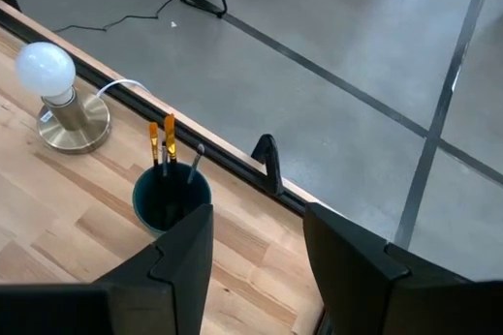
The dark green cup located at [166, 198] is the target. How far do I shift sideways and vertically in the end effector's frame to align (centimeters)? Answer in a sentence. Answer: The sideways and vertical offset from the gripper's axis to the dark green cup located at [166, 198] is 8.9 cm left and 11.2 cm down.
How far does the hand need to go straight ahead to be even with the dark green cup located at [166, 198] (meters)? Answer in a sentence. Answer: Ignoring sideways offset, the dark green cup located at [166, 198] is ahead of the fingertips along the gripper's pointing direction by 0.225 m.
